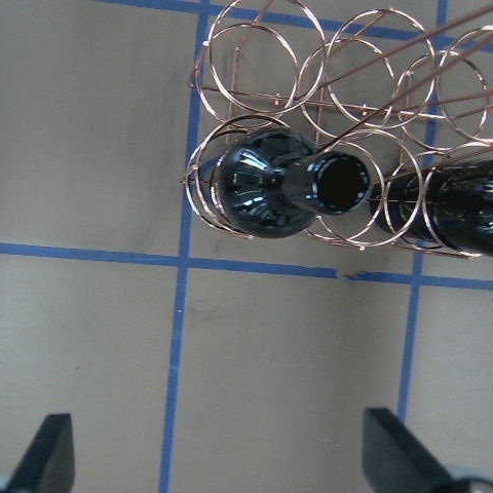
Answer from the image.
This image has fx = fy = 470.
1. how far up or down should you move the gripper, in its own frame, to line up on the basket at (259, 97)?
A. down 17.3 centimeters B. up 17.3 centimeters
B. up 17.3 centimeters
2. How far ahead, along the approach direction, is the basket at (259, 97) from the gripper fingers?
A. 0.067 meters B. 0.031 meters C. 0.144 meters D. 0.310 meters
D. 0.310 meters
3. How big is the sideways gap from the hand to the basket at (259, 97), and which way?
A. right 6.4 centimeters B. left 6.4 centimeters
A. right 6.4 centimeters
